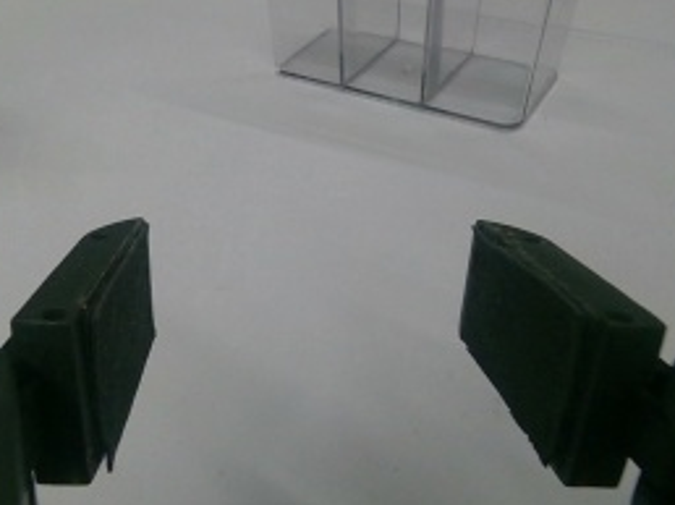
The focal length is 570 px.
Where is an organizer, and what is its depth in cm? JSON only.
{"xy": [425, 19], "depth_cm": 22.7}
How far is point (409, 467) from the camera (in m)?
0.14
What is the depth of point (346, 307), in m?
0.18
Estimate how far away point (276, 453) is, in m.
0.15
